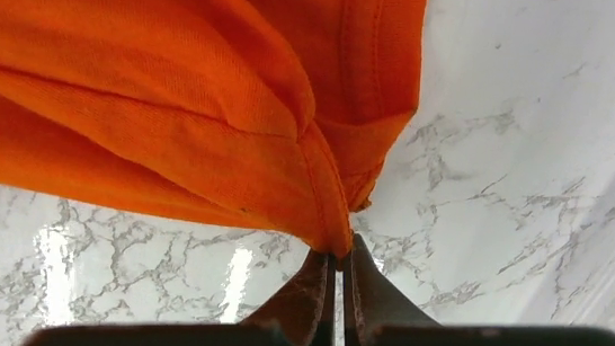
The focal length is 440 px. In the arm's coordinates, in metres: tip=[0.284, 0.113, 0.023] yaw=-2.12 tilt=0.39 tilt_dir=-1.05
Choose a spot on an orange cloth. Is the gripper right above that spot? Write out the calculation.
Orange cloth: pixel (196, 65)
Going straight down, the gripper lands at: (333, 221)
Error right in the picture ~ -0.037 m
Error up in the picture ~ 0.063 m
Picture right, in the arm's axes = (cos(yaw), sin(yaw)) = (cos(-2.12), sin(-2.12)) = (-0.522, -0.853)
Picture up, in the arm's axes = (-sin(yaw), cos(yaw)) = (0.853, -0.522)
Move = error right * picture right + error up * picture up = -0.037 * (-0.522, -0.853) + 0.063 * (0.853, -0.522) = (0.073, -0.001) m
Goal = tip + move = (0.284, 0.113) + (0.073, -0.001) = (0.357, 0.112) m
Length of the move = sqrt(0.073**2 + (-0.001)**2) = 0.073 m
Lined up (within 0.02 m)? 0.073 >= 0.02, so no
